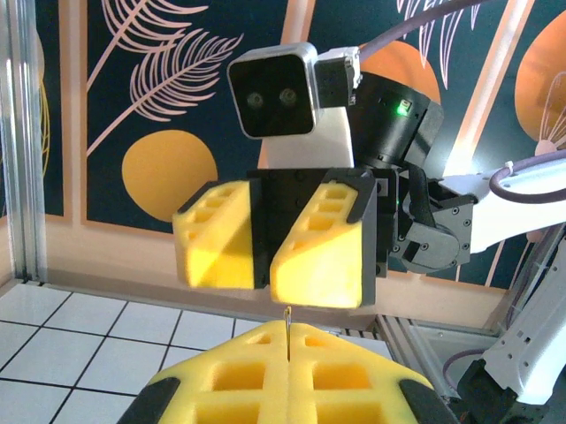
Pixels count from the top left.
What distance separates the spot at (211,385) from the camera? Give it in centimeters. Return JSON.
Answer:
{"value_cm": 6.9}
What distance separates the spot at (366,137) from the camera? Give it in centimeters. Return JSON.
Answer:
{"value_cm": 24.4}
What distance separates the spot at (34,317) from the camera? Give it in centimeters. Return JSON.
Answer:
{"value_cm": 56.1}
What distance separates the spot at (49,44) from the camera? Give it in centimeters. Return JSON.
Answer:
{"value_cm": 56.2}
